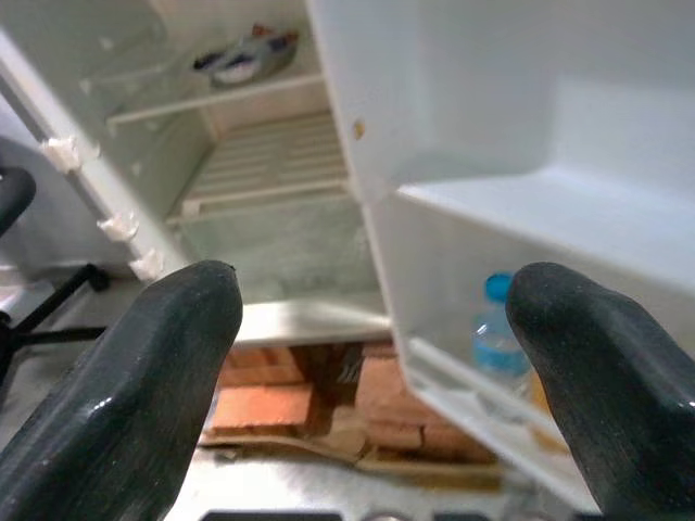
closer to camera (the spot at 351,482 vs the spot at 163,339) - the spot at 163,339
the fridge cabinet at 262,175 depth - 729 mm
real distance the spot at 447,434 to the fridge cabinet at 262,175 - 533 mm
